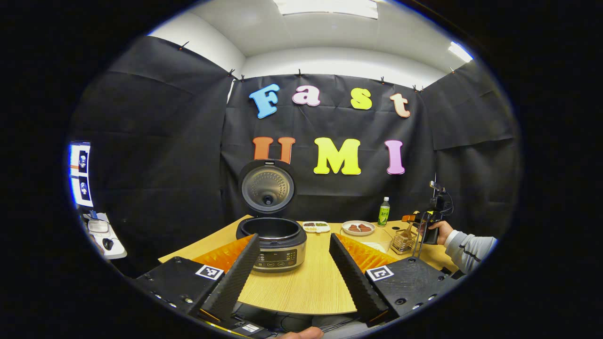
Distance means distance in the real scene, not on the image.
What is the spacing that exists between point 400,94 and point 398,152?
2.311 ft

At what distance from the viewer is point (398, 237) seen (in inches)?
19.02

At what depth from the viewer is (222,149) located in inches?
43.14

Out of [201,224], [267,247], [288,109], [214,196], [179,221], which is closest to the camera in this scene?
[267,247]

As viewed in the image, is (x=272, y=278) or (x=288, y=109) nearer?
(x=272, y=278)

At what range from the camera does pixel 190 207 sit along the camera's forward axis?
0.827 metres

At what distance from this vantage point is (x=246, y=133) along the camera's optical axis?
1138 millimetres

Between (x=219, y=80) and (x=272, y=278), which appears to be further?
(x=219, y=80)

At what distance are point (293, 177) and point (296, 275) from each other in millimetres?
403

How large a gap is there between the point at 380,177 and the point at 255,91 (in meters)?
1.362

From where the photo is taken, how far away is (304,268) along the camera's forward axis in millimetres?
423

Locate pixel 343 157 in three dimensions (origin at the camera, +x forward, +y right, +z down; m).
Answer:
(1.107, 0.326, -0.126)

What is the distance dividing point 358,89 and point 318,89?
14.30 inches

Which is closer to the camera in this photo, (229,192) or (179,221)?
(179,221)

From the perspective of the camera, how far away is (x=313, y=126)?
1.134 meters

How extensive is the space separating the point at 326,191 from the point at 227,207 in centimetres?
81.2

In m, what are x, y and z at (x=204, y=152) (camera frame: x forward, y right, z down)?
(0.947, -0.718, -0.159)

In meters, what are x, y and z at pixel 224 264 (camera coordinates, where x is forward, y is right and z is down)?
(0.080, -0.056, 0.078)

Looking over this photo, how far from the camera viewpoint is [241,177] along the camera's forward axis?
53.3cm

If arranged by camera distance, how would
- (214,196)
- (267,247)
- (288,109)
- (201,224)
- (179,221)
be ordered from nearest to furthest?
(267,247)
(179,221)
(201,224)
(214,196)
(288,109)

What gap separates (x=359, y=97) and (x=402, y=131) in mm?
500

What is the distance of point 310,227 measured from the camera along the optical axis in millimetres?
839

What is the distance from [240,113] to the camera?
3.724ft
